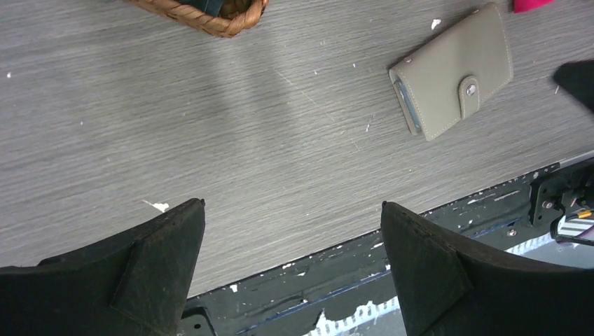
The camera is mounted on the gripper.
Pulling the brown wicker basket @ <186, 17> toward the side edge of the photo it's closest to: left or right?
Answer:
left
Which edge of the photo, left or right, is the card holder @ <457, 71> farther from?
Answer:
left
